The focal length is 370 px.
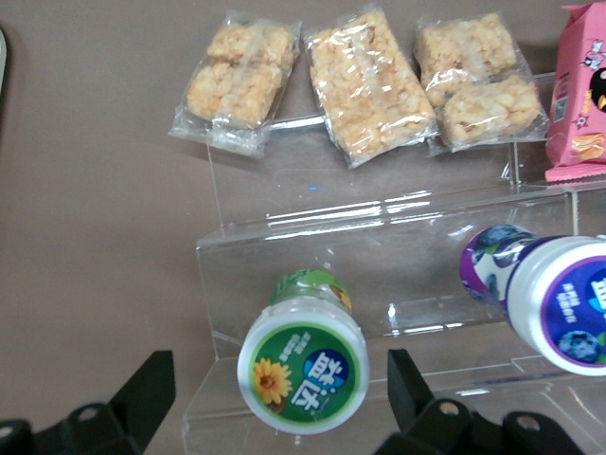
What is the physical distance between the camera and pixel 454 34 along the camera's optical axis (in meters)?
0.268

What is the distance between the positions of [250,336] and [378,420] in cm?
11.1

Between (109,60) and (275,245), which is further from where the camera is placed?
(109,60)

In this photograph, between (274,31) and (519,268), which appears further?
(274,31)

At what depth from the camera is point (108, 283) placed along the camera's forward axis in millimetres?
325

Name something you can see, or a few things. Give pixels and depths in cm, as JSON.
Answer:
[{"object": "green gum", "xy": [303, 364], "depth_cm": 14.8}]

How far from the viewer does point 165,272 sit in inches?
12.70

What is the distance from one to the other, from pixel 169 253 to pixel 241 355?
19.6cm

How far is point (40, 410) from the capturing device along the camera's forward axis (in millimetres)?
339

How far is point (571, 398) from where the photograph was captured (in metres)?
0.274

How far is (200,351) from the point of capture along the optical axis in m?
0.327

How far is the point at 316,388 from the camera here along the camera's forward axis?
14.9cm

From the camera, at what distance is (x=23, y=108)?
31.5 cm

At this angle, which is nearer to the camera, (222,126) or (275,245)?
(275,245)

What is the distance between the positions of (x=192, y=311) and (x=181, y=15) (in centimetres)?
25.3

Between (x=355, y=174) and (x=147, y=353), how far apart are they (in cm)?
24.5

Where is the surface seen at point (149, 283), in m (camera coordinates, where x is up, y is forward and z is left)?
(-0.050, 0.324, 0.141)

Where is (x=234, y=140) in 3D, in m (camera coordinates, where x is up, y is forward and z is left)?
(0.063, 0.265, 0.053)
